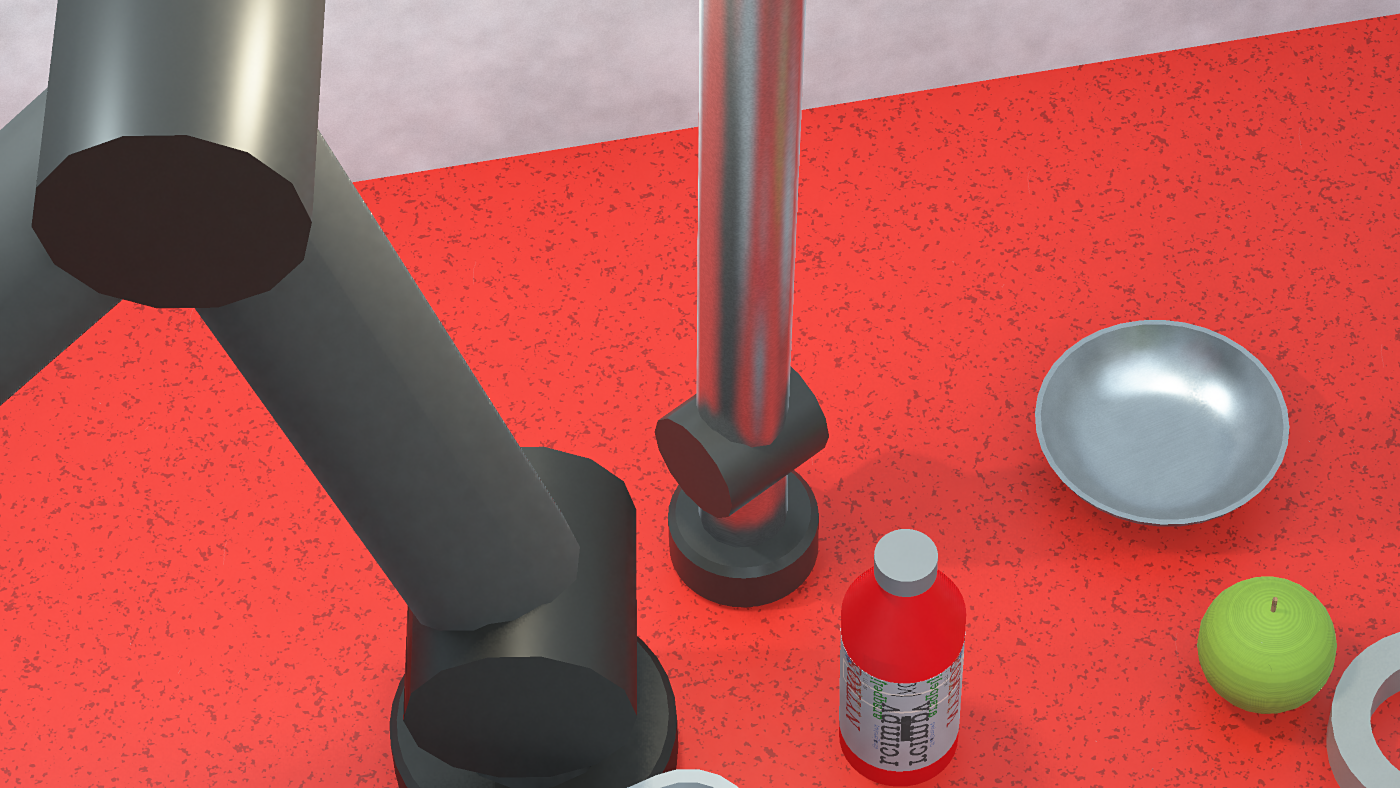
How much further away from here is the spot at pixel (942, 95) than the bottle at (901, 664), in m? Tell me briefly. Around 0.36 meters, I think.
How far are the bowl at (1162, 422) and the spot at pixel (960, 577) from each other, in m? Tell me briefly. Estimated: 0.15 meters.
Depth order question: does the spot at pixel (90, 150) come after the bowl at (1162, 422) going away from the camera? No.
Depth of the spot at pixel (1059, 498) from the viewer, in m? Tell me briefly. About 2.02 meters from the camera.
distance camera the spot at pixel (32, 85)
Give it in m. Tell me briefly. 2.05 meters, roughly.
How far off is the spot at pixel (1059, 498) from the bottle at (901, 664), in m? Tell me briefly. About 0.23 meters apart.
